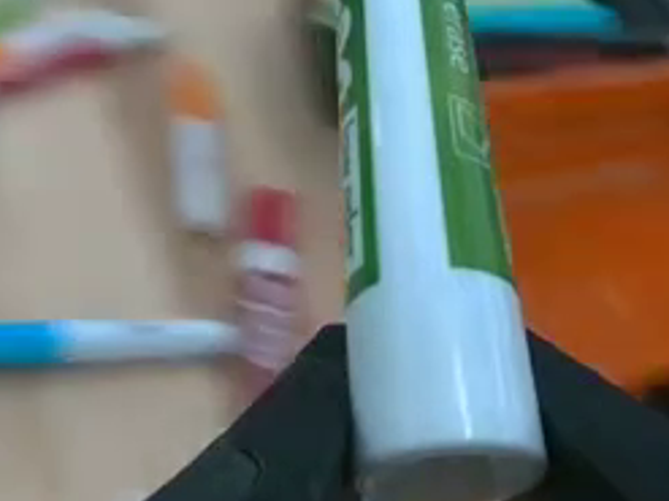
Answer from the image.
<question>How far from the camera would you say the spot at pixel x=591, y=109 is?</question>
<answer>0.300 m.</answer>
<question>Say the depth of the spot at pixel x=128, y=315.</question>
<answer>0.275 m.</answer>
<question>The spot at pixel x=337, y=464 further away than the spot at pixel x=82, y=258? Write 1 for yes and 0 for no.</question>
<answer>0</answer>
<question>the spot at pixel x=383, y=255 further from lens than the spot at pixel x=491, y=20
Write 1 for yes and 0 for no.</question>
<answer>0</answer>
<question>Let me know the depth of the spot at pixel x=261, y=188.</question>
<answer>0.297 m.</answer>
